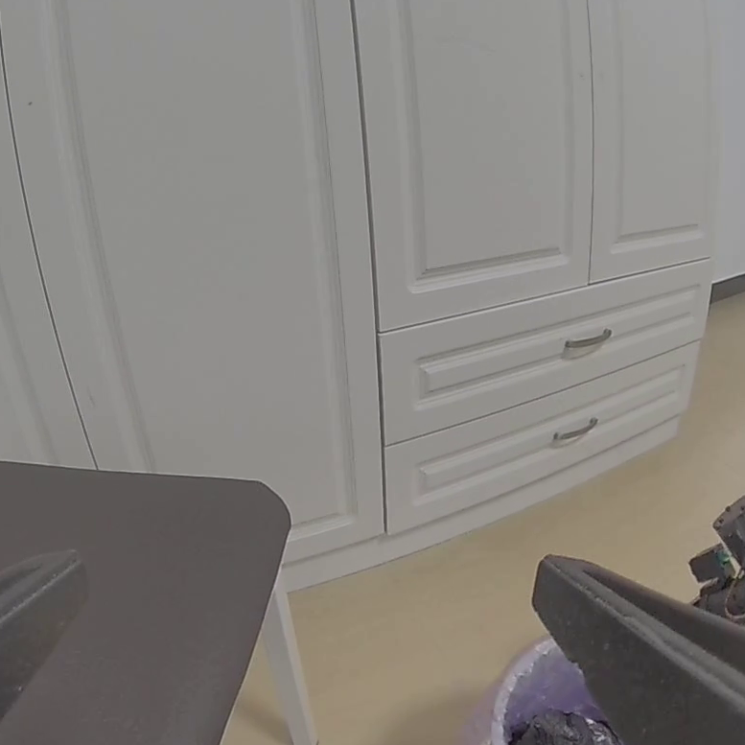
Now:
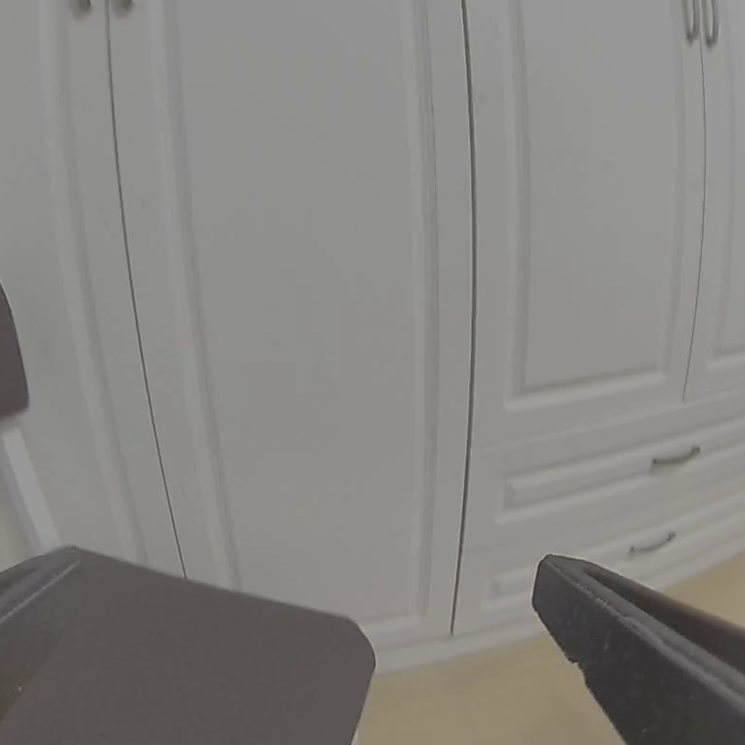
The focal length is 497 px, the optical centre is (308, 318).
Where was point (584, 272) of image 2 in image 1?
[475, 154]
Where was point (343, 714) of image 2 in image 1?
[259, 567]
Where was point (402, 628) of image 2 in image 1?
[334, 529]
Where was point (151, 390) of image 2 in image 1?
[52, 293]
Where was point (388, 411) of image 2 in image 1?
[292, 298]
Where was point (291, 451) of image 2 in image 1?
[199, 345]
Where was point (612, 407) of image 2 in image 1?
[517, 289]
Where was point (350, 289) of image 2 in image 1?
[242, 174]
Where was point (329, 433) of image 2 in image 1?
[235, 324]
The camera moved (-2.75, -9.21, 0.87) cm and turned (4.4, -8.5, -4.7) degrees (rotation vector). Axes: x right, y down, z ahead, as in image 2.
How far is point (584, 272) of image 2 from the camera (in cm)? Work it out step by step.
Match in image 1: (475, 154)
Lens distortion: too large to triangulate
Depth by eye: about 60.6 cm
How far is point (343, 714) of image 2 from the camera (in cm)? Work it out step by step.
Match in image 1: (259, 567)
Lens distortion: too large to triangulate
Depth by eye: about 30.0 cm
